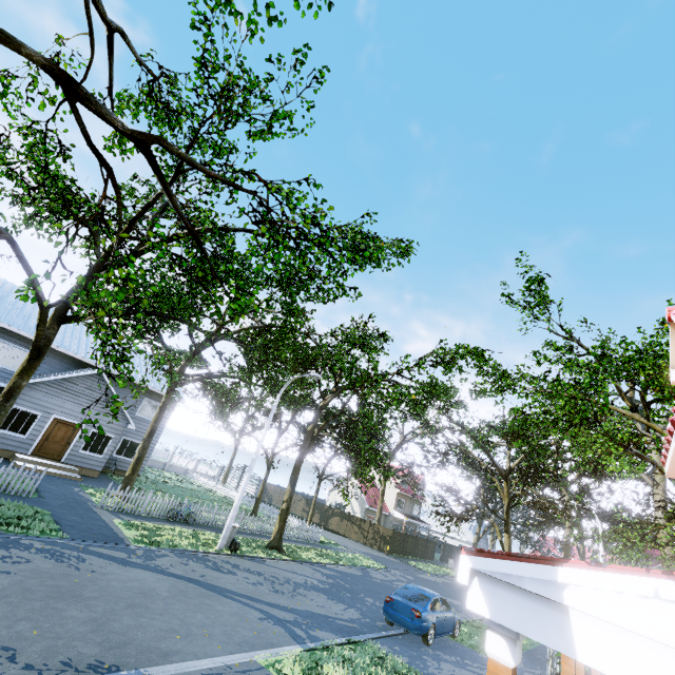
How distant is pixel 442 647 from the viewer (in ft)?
40.2

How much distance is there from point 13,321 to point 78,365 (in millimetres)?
4239

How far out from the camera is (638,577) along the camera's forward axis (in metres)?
1.73

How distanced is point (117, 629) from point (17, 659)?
1958 millimetres

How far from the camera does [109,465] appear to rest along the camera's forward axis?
23594 millimetres

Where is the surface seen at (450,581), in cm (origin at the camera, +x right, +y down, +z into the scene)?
(993, 2138, 2955)

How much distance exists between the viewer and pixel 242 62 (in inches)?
345

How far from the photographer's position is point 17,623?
6.16m

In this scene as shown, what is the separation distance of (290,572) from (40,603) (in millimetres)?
10862

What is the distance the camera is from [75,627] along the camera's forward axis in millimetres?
6617

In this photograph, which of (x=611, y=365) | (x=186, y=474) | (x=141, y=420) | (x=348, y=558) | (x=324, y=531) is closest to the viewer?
(x=611, y=365)

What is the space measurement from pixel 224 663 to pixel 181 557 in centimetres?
667

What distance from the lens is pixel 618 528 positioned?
1329 cm

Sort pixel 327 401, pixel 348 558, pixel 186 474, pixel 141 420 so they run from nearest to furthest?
pixel 327 401
pixel 348 558
pixel 141 420
pixel 186 474

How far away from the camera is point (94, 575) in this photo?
8945 mm

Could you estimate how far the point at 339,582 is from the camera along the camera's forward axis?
16578 mm

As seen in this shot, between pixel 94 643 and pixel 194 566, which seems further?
pixel 194 566

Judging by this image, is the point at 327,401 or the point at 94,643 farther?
the point at 327,401

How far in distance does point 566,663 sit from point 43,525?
13917mm

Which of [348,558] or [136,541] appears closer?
[136,541]

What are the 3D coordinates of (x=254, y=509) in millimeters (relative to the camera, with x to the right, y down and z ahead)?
(-6359, 13244, 25922)

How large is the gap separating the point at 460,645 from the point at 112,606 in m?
12.6

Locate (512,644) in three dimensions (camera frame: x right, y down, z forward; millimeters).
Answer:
(1013, 1785, 1959)
